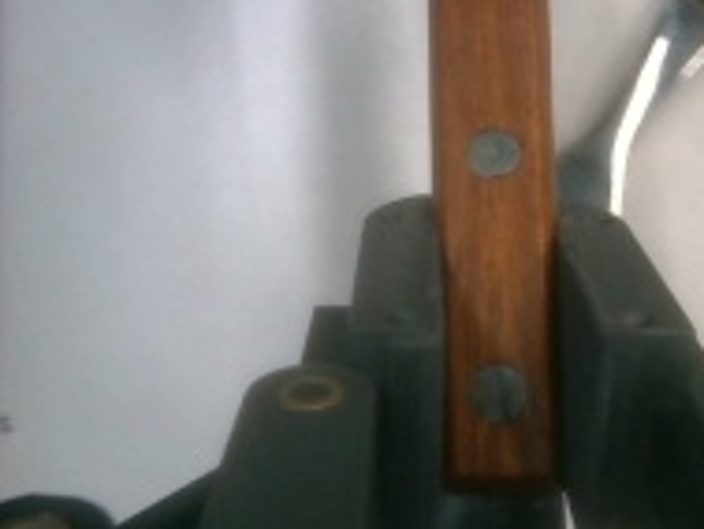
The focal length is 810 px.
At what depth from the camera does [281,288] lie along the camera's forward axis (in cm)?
14.8

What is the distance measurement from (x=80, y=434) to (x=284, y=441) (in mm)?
89

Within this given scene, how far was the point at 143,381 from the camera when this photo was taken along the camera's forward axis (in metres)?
0.14

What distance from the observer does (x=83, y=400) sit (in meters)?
0.14

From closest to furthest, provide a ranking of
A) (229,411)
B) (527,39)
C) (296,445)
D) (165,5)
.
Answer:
(296,445)
(527,39)
(229,411)
(165,5)

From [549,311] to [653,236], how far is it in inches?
2.96

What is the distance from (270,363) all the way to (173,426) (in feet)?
0.06

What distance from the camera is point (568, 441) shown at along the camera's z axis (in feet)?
0.27

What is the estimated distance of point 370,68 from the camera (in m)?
0.16

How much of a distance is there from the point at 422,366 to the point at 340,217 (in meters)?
0.08

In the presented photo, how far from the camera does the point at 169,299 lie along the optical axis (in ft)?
0.48

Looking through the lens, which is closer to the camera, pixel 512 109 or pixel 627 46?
pixel 512 109

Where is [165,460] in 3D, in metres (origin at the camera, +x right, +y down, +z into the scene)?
(-0.031, 0.032, 0.141)

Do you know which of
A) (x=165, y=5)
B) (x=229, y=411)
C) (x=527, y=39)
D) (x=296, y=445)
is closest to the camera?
(x=296, y=445)

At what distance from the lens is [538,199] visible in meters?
0.09

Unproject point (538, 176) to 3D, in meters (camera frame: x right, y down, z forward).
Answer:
(0.020, -0.009, 0.086)

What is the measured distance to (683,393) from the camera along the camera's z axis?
0.222 feet

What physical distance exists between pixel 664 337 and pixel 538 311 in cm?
1.7

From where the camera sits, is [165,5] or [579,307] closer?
[579,307]

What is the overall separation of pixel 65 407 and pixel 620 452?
10.1cm

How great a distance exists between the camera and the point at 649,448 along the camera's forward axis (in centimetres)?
7.2

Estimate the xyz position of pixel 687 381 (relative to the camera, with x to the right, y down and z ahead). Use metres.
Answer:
(0.029, 0.010, 0.068)

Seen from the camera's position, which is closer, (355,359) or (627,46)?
(355,359)
